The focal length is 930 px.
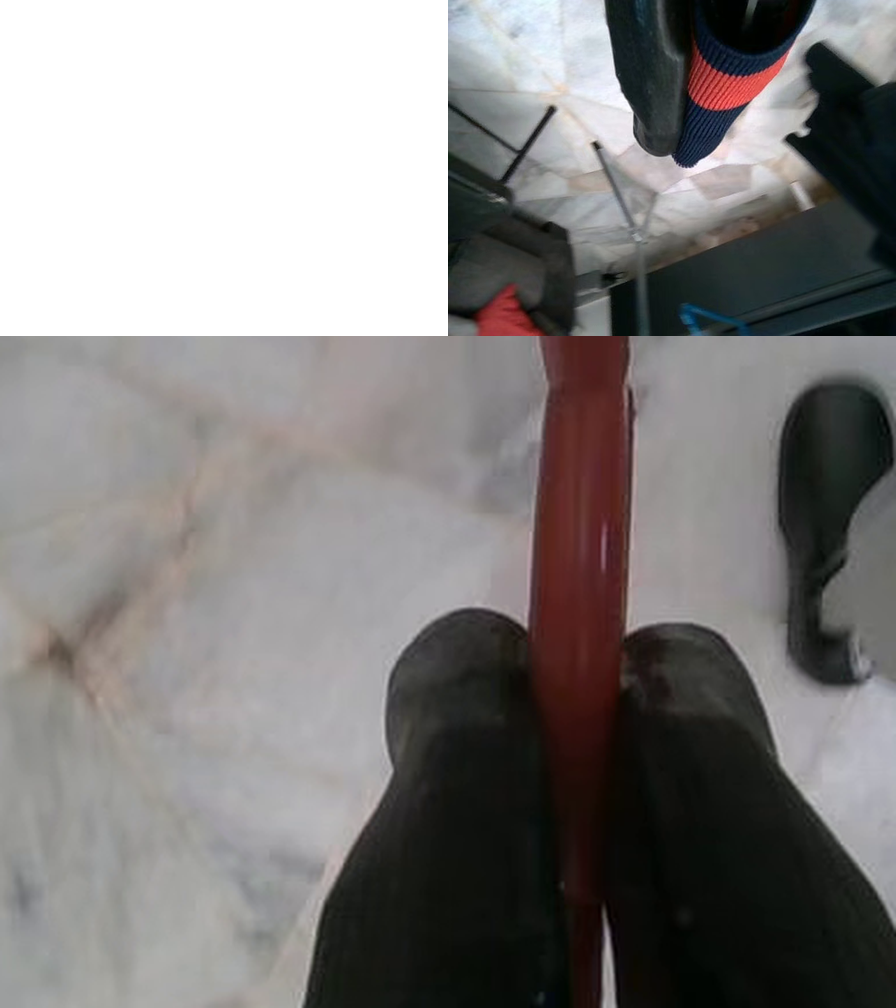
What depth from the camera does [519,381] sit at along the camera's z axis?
56.5cm

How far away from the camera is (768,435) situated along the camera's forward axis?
1.863ft

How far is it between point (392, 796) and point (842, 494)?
19.97 inches

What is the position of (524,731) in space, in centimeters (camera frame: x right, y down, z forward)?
(0.6, 0.5, 7.7)

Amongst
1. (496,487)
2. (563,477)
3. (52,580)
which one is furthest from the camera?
(52,580)

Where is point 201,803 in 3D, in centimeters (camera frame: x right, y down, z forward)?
(-17.8, 9.5, 68.5)

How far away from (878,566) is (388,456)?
355 mm

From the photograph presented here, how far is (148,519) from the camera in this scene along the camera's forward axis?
0.646 metres

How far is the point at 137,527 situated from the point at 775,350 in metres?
0.440

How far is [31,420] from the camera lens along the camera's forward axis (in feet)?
2.129

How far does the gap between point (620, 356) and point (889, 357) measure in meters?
0.553

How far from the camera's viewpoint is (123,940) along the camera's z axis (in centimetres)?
72.4

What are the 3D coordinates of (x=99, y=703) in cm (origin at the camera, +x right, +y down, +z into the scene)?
(-25.3, 2.2, 68.6)

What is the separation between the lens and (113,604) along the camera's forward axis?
2.182 feet

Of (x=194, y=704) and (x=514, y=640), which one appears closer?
(x=514, y=640)

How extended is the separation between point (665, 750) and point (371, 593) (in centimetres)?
56.0

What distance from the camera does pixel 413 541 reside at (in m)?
0.610

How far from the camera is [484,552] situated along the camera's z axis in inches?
23.64

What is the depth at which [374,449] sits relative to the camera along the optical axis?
0.602 m

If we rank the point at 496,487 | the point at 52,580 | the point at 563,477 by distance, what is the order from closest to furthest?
the point at 563,477 → the point at 496,487 → the point at 52,580

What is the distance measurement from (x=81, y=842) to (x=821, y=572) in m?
0.562

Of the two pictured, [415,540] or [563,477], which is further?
[415,540]

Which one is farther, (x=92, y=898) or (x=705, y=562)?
(x=92, y=898)
